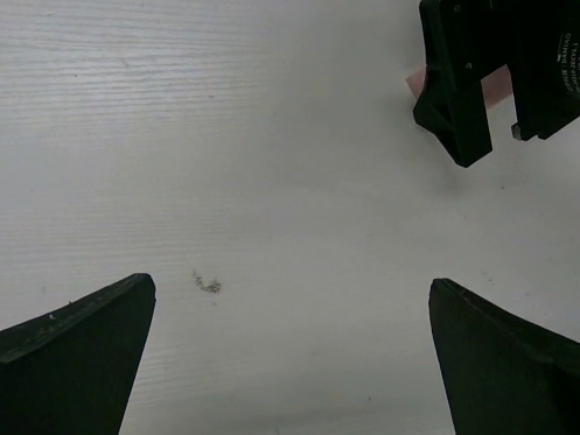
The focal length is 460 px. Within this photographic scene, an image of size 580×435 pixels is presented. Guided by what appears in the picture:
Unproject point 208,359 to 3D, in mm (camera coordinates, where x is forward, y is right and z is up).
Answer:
(314, -56, -99)

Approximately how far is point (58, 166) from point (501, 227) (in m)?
0.321

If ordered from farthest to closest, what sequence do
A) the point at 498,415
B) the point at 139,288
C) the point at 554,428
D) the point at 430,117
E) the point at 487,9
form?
the point at 430,117
the point at 487,9
the point at 139,288
the point at 498,415
the point at 554,428

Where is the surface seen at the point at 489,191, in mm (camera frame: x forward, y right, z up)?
(348, 155, 20)

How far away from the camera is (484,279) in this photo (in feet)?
1.143

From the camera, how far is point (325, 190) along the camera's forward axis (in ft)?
1.071

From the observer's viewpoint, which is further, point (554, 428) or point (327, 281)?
point (327, 281)

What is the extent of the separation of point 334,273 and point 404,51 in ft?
0.559

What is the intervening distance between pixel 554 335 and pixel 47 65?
316 millimetres

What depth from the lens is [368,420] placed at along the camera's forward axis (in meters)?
0.334

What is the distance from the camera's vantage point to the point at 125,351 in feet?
0.426

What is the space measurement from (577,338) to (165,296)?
13.00 inches

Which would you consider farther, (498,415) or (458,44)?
(458,44)

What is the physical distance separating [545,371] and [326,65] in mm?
285

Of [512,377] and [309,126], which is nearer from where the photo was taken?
[512,377]

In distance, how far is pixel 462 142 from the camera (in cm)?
26.3

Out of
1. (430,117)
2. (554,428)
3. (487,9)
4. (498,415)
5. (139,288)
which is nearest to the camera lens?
(554,428)

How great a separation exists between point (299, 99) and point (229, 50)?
5.7 cm

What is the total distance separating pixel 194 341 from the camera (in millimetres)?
313

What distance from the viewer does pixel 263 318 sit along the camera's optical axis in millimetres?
320

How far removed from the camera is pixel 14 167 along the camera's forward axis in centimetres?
29.3

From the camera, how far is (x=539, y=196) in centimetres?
35.5

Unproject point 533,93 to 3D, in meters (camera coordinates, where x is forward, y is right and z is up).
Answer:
(0.237, 0.129, 0.065)
